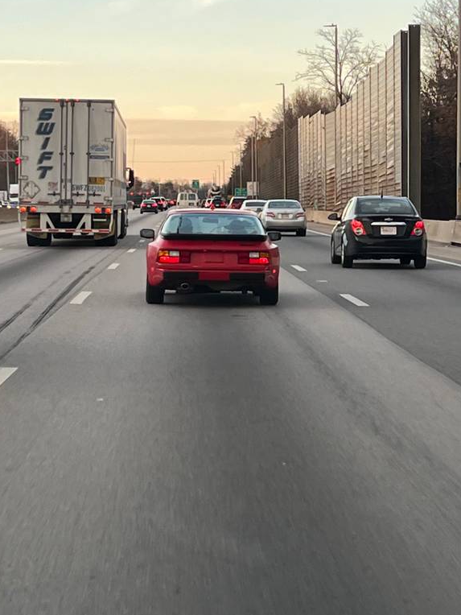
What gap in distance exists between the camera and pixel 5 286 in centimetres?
1975

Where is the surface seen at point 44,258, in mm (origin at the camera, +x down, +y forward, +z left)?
(-1186, 28738, 4528)

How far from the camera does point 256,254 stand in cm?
1573

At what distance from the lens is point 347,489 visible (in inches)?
235

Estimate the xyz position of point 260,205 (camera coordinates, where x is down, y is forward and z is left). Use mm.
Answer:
(-5024, 58259, -1469)

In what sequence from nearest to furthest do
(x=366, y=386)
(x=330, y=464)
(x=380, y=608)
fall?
1. (x=380, y=608)
2. (x=330, y=464)
3. (x=366, y=386)

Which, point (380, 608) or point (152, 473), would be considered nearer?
point (380, 608)

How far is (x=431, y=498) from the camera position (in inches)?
228

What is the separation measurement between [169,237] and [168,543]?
11.0 meters

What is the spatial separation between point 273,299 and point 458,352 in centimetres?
521

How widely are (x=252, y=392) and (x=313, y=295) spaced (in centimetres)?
926

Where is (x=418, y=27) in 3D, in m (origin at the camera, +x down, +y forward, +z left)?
(-12.03, 50.78, -8.10)

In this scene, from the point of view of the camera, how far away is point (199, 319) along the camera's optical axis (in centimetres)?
1466

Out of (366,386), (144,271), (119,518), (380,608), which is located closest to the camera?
(380,608)

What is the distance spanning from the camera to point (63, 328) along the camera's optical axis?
1348 cm

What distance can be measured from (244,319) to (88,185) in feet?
60.2

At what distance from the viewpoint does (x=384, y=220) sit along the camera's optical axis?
24.3 metres

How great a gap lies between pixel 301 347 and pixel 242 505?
6.33 meters

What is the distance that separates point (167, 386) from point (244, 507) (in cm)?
378

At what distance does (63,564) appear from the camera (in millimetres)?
4659

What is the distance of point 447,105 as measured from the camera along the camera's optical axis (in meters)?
79.9

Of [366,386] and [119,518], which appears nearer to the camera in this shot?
[119,518]

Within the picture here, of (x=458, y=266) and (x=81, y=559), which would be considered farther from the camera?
(x=458, y=266)
